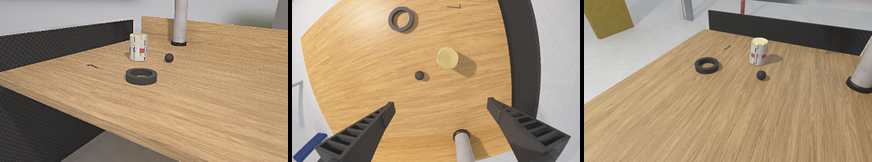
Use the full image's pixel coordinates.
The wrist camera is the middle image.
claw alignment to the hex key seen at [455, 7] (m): right: 0.06, up: 0.22
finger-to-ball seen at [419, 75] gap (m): 0.36
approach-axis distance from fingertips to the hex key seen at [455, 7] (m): 0.38
